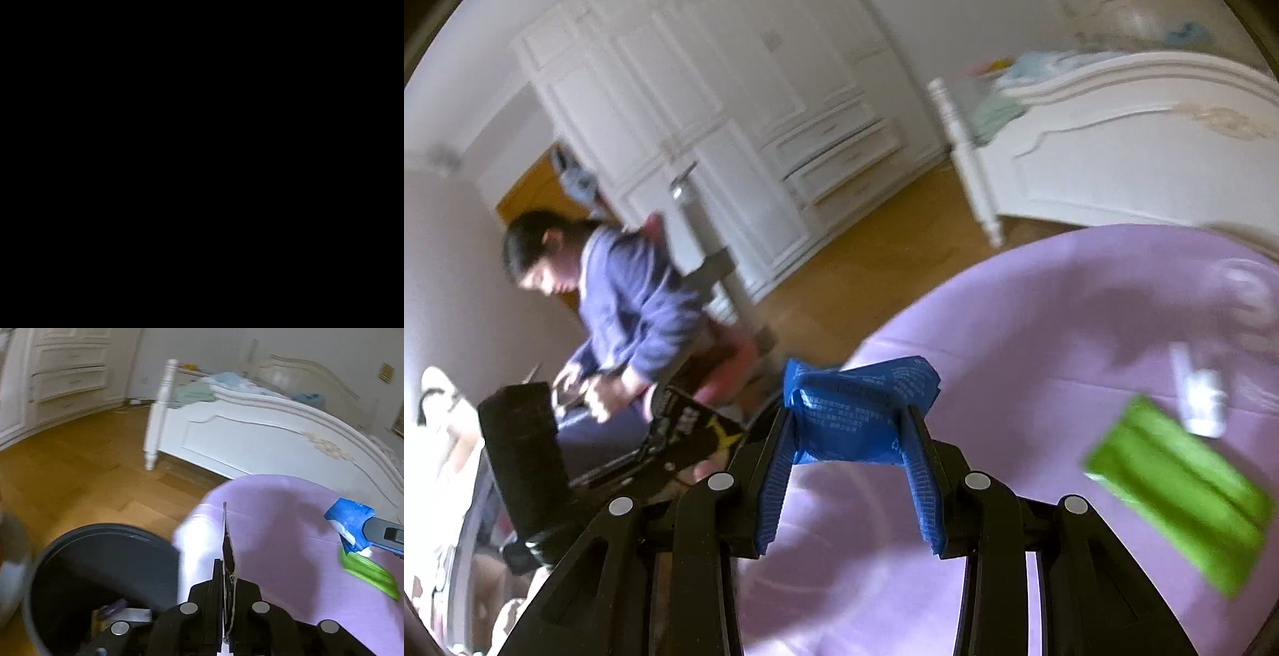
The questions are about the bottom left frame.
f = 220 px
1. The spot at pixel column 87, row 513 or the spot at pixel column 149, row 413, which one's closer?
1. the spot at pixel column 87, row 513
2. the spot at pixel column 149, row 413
1.
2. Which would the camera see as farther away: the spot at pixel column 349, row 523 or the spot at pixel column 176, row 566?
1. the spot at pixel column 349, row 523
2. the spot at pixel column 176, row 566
2.
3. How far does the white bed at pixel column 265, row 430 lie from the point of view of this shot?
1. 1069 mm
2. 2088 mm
1.
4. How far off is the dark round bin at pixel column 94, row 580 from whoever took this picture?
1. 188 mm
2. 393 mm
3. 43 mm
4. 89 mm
2.
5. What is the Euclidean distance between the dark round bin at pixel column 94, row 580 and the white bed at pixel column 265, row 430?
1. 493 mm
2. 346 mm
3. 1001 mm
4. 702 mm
3.
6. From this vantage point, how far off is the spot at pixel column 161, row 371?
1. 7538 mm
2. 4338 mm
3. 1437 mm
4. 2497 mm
4.
